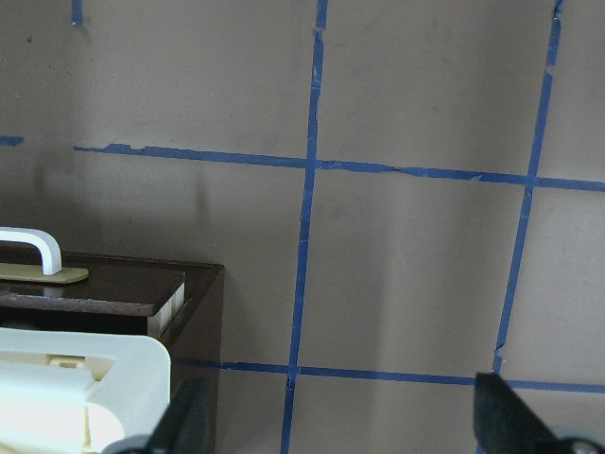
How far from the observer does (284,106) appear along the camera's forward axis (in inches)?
17.87

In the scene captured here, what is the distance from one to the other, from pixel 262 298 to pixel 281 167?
0.148 meters

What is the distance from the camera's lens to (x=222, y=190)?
47.1 cm

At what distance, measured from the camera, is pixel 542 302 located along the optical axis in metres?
0.501

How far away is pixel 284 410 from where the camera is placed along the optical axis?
52.4cm

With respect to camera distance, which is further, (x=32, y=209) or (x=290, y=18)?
(x=32, y=209)

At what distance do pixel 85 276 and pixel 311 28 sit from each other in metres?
0.314

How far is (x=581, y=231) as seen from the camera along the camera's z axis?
485mm

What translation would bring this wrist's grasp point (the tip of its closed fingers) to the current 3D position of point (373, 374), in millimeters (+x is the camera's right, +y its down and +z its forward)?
(70, 115, 356)

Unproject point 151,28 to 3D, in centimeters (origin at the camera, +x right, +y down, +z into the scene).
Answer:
(-15.2, -19.7, 43.7)

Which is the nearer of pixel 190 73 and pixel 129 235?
pixel 190 73

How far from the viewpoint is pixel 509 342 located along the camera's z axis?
20.09 inches

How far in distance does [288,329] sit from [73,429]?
30.6 centimetres

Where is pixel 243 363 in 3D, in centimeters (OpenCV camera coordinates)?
(-7.1, 15.8, 51.0)

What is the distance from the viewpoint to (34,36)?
43.7 cm

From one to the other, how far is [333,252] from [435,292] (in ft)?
0.412

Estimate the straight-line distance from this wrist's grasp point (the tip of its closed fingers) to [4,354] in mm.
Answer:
195

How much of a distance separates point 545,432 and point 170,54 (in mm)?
446

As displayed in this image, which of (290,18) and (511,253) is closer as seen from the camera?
(290,18)

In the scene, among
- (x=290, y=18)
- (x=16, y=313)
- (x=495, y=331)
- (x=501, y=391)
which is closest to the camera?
(x=501, y=391)

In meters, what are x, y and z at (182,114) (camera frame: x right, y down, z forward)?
(-0.125, -0.116, 0.454)

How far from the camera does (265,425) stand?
1.730 feet

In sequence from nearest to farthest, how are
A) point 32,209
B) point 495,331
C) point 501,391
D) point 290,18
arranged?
point 501,391 < point 290,18 < point 32,209 < point 495,331

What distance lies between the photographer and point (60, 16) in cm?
43.4

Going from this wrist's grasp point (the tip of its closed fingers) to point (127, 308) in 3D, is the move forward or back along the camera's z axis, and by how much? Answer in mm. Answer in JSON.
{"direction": "forward", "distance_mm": 152}

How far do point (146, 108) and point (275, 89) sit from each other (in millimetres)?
134

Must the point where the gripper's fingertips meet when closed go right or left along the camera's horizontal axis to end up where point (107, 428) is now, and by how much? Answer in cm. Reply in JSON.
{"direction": "left", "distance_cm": 10.7}
